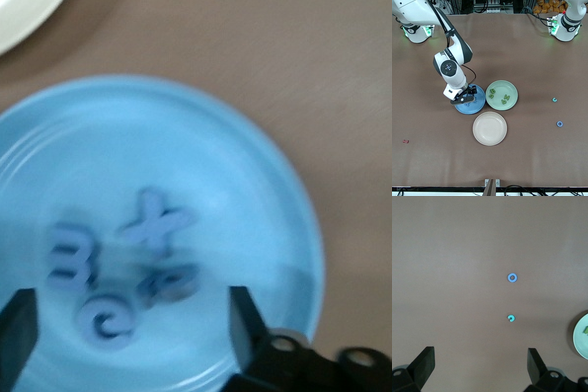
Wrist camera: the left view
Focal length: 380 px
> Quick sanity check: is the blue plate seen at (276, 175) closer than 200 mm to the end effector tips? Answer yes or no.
Yes
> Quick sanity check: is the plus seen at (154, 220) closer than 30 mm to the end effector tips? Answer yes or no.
No
